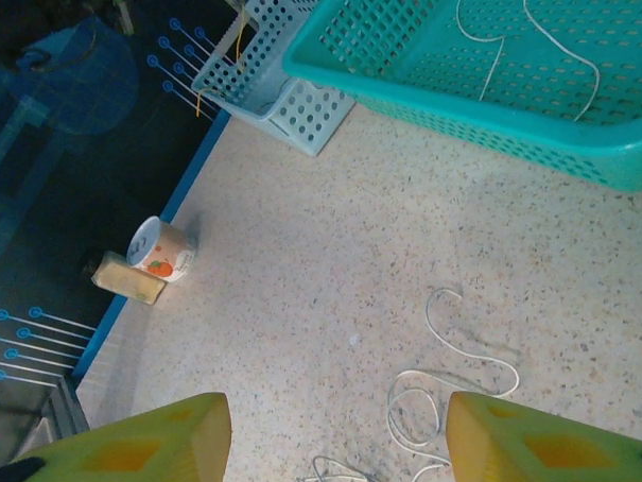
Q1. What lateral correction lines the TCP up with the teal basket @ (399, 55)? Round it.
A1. 7 cm right, approximately.

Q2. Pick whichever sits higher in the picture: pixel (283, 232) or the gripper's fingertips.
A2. Pixel (283, 232) is higher in the picture.

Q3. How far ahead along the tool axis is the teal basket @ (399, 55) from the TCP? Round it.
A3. Around 42 cm to go.

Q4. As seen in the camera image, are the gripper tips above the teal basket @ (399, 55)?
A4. No.

